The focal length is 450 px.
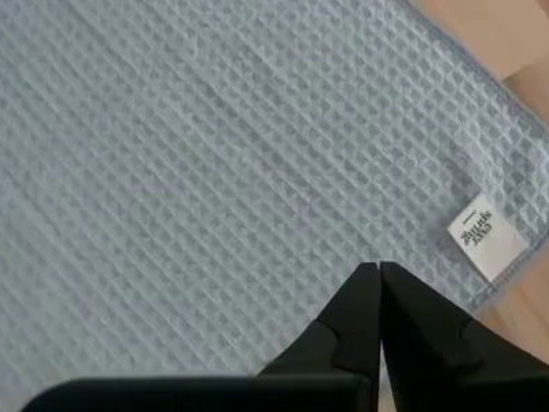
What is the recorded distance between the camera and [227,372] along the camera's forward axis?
19.6 centimetres

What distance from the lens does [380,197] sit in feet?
0.653

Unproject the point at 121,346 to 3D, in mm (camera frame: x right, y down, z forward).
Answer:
(-65, 61, 204)

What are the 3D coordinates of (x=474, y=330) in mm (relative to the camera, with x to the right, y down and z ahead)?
(31, 19, 65)

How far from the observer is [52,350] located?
0.207 metres

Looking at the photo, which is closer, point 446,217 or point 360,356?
point 360,356

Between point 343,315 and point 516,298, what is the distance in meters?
0.145

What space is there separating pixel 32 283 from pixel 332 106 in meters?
0.157

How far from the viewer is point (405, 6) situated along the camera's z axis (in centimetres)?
21.2

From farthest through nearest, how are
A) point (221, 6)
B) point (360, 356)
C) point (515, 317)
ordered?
point (221, 6)
point (515, 317)
point (360, 356)

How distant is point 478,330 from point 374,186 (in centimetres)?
13.9

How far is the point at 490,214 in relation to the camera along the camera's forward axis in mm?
189

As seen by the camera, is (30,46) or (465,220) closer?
(465,220)

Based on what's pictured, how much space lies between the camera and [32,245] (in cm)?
21.8

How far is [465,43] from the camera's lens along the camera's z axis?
0.206m

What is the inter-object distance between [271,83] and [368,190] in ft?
0.229

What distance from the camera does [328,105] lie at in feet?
0.687

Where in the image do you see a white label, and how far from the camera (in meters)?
(479, 234), 0.188 meters
